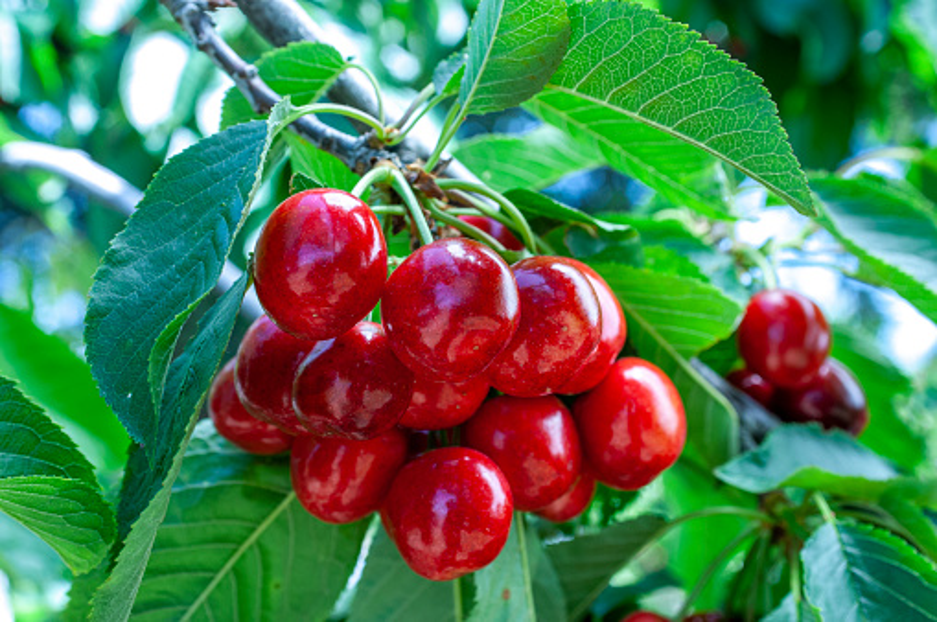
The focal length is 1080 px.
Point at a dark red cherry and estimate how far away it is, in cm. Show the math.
Position in the image: (321, 264)
Edges: (304, 337), (335, 190)
Size in pixels = √((335 − 304)² + (337 − 190)²) = 150 px
Physical size ≈ 2.4 cm
Depth = focal length × physical size ÷ size in pixels = 1080 × 2.4 ÷ 150 = 17.3 cm
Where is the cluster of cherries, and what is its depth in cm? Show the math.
Position in the image: (439, 385)
Edges: (251, 326), (678, 455)
Size in pixels = √((678 − 251)² + (455 − 326)²) = 446 px
Physical size ≈ 7.8 cm
Depth = focal length × physical size ÷ size in pixels = 1080 × 7.8 ÷ 446 = 18.9 cm
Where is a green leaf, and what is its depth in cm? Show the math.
Position in the image: (170, 265)
Edges: (107, 402), (284, 103)
Size in pixels = √((284 − 107)² + (402 − 103)²) = 347 px
Physical size ≈ 5.6 cm
Depth = focal length × physical size ÷ size in pixels = 1080 × 5.6 ÷ 347 = 17.4 cm
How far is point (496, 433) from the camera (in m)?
0.200
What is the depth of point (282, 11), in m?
0.243
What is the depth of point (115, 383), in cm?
17.0
